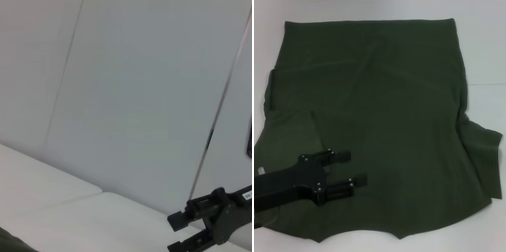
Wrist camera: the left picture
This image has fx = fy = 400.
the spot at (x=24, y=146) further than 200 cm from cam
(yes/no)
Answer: no
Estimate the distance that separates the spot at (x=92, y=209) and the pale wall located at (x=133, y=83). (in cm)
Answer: approximately 31.3 cm
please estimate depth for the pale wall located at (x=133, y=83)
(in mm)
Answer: approximately 925 mm
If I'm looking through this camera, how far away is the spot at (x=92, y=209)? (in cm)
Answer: approximately 76.6 cm
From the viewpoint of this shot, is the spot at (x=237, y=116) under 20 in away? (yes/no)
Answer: no
